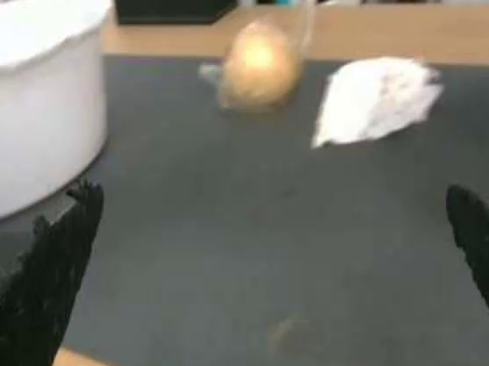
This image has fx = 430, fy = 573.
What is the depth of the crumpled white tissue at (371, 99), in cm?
39.5
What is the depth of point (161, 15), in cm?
75.7
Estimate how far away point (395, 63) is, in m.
0.439
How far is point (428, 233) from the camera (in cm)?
27.9
